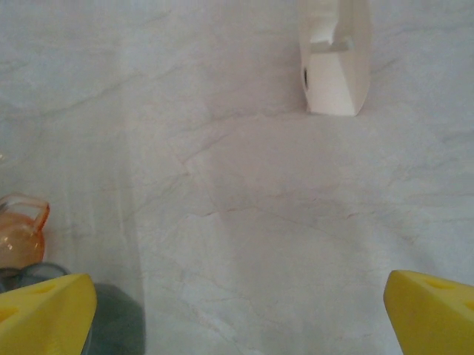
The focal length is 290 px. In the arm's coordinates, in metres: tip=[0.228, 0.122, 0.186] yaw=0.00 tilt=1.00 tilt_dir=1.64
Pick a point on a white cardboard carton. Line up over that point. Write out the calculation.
White cardboard carton: at (335, 26)
Going straight down, the gripper lands at: (260, 325)
Offset right in the picture ≈ 0.117 m
Offset up in the picture ≈ 0.344 m
Picture right, in the arm's axes = (cos(yaw), sin(yaw)) = (cos(0.00), sin(0.00)) = (1.000, 0.000)
Picture up, in the arm's axes = (-sin(yaw), cos(yaw)) = (0.000, 1.000)
Move = offset right × picture right + offset up × picture up = 0.117 × (1.000, 0.000) + 0.344 × (0.000, 1.000) = (0.117, 0.344) m
New position = tip + move = (0.228, 0.122) + (0.117, 0.344) = (0.345, 0.466) m
Distance to move = √(0.117² + 0.344²) = 0.363 m
Lined up to begin with (within 0.02 m)? 0.363 ≥ 0.02, so no
